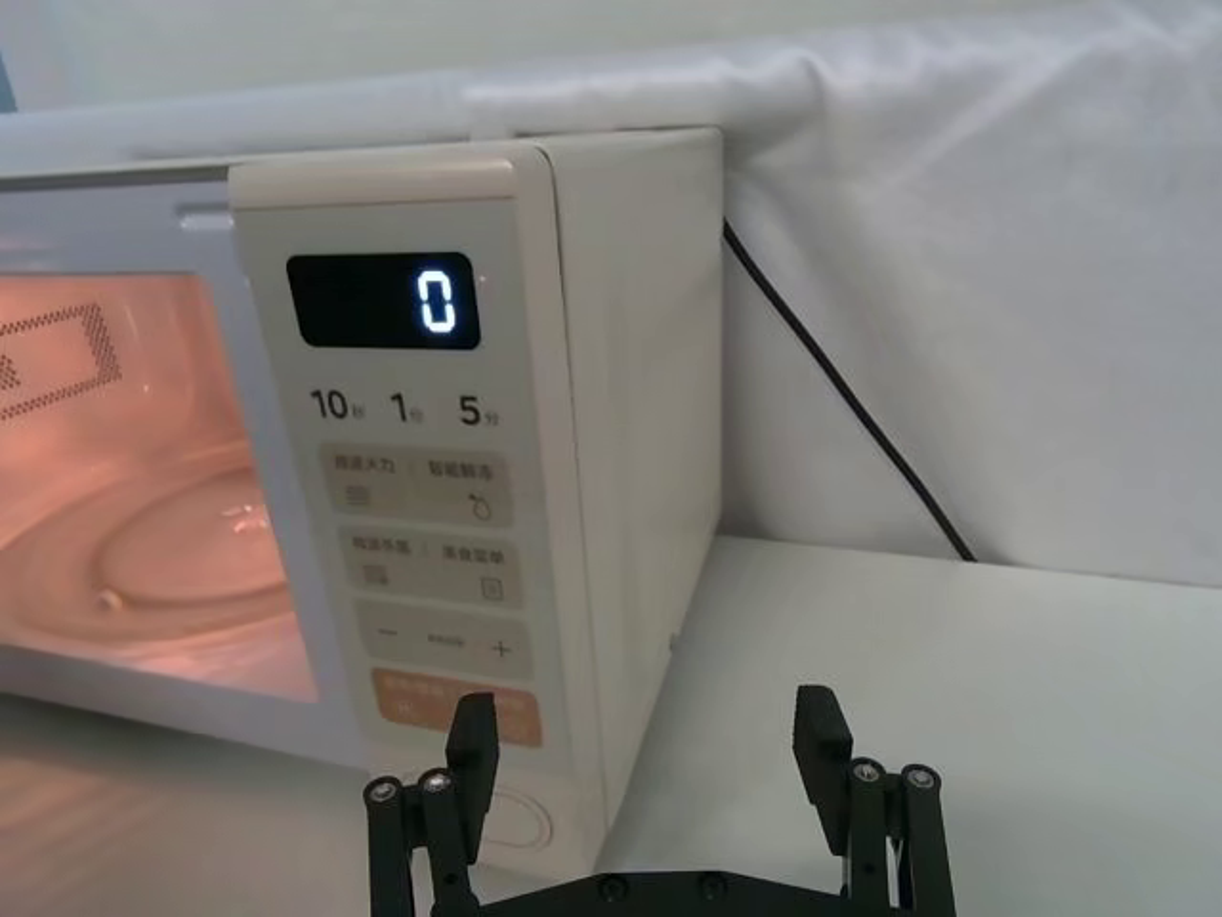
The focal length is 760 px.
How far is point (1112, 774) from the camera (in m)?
0.313
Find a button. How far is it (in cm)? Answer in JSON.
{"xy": [434, 639], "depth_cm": 23.2}
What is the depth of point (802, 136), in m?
0.396
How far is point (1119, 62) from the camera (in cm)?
33.8
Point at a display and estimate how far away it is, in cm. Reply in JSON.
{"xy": [354, 300], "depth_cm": 19.1}
